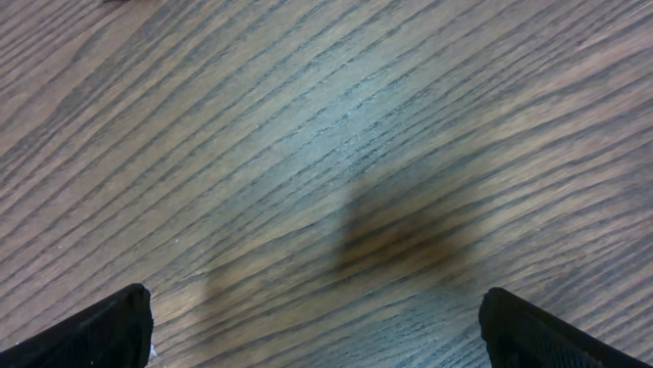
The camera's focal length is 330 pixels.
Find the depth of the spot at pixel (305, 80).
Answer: 14.0 cm
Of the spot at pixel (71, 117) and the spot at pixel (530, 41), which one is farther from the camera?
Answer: the spot at pixel (71, 117)
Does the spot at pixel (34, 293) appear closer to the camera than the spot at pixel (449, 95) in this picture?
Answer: no
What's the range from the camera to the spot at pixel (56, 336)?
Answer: 6.5 cm
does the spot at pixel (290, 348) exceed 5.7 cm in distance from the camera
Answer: yes
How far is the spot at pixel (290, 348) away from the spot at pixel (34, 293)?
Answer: 12.4 cm
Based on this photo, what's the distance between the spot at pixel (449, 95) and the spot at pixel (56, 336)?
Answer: 14.0 cm
